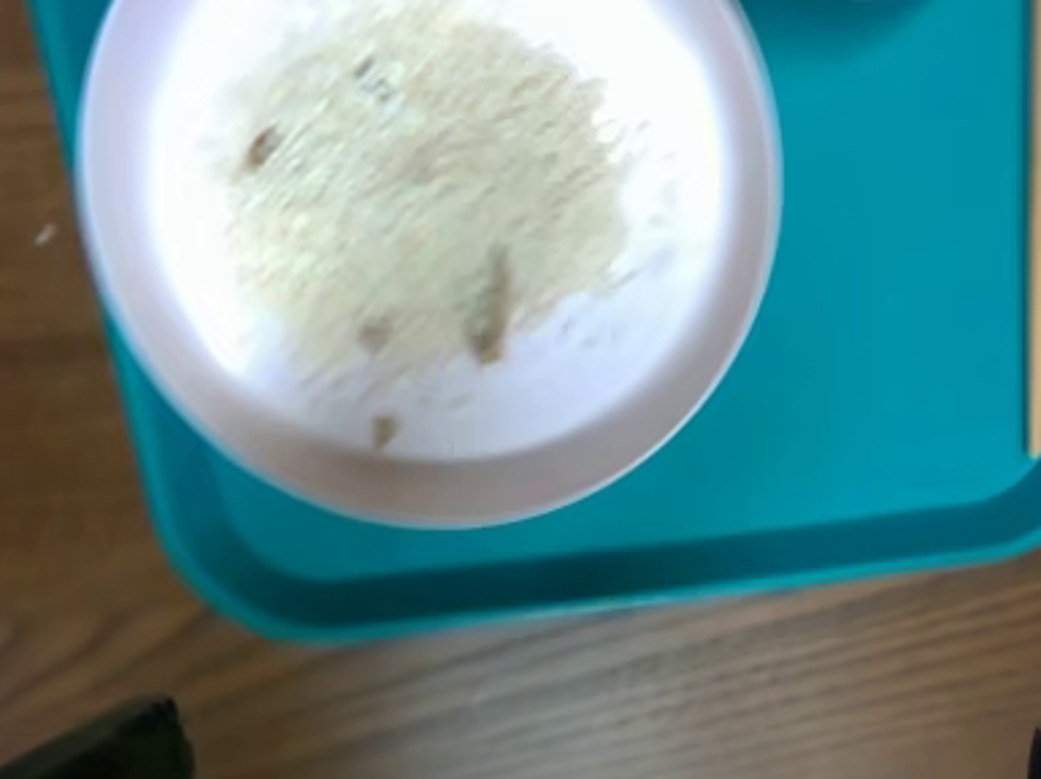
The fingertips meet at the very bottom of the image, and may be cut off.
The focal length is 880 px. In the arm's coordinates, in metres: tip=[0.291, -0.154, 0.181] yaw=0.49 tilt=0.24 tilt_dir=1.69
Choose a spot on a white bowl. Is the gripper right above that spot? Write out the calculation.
White bowl: pixel (531, 428)
Going straight down, the gripper lands at: (561, 407)
Error right in the picture: about -0.009 m
Error up in the picture: about -0.006 m
Picture right, in the arm's axes = (cos(yaw), sin(yaw)) = (cos(0.49), sin(0.49)) = (0.882, 0.471)
Picture up, in the arm's axes = (-sin(yaw), cos(yaw)) = (-0.471, 0.882)
Move = error right * picture right + error up * picture up = -0.009 * (0.882, 0.471) + (-0.006) * (-0.471, 0.882) = (-0.005, -0.010) m
Goal = tip + move = (0.291, -0.154) + (-0.005, -0.010) = (0.286, -0.164) m
Distance to move = sqrt((-0.005)^2 + (-0.010)^2) = 0.011 m
Lined up (within 0.02 m)? 0.011 < 0.02, so yes
